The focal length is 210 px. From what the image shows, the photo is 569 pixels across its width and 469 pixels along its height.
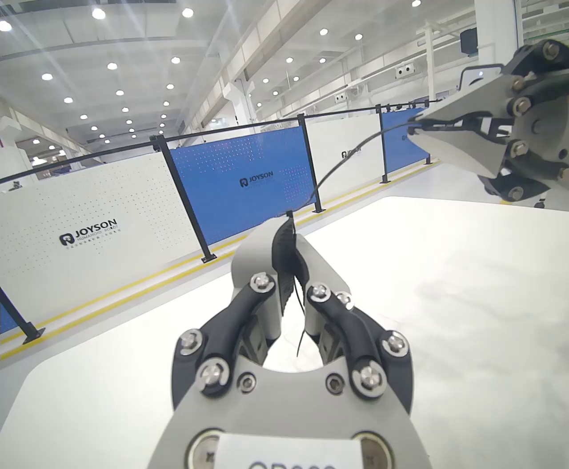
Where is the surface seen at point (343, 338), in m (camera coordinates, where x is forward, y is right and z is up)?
(0.071, 0.018, -0.035)

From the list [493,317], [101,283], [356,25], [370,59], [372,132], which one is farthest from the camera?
[370,59]

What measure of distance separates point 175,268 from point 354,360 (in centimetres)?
225.0

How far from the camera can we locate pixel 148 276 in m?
1.877

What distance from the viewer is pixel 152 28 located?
3.358 meters

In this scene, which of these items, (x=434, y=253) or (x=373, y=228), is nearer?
(x=434, y=253)

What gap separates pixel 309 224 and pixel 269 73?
466.1cm

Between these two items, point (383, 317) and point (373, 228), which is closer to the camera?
point (383, 317)

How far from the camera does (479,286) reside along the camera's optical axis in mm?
286

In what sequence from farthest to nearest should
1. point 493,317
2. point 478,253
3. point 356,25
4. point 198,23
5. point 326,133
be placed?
point 356,25, point 198,23, point 326,133, point 478,253, point 493,317

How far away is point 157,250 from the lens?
6.074ft

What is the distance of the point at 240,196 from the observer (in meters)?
2.154

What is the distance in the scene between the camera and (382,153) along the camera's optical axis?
323.0 centimetres

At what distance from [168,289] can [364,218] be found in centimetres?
176.1

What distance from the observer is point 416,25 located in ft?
13.251

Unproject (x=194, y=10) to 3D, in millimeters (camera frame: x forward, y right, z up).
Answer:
(3335, -1636, 3838)

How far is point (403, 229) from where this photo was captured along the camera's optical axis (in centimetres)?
49.7

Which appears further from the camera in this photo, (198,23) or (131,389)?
(198,23)

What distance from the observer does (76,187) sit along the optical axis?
1.473m

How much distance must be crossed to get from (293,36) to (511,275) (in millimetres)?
5746

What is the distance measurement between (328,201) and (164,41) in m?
4.305

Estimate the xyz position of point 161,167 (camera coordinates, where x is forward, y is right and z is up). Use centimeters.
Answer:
(169.9, -105.0, 54.8)

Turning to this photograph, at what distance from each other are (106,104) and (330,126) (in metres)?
5.145
